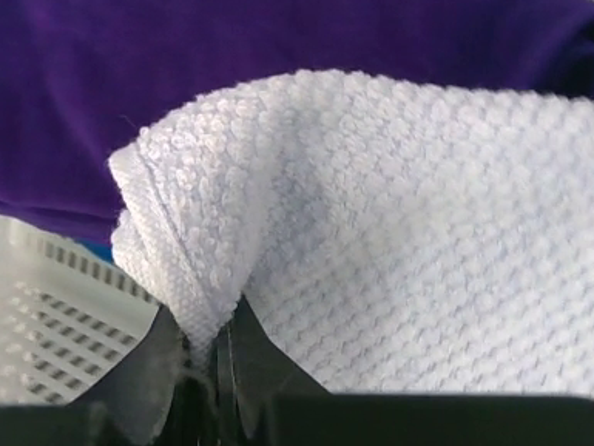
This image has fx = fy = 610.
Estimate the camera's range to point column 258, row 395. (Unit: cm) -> 8.1 centimeters
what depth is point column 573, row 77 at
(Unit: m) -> 0.191 meters
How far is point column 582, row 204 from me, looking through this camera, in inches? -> 6.3 inches
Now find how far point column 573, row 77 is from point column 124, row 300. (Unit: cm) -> 24.7 centimeters
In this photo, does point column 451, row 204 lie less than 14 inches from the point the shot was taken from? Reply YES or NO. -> YES
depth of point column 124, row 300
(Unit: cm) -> 33.6 centimeters
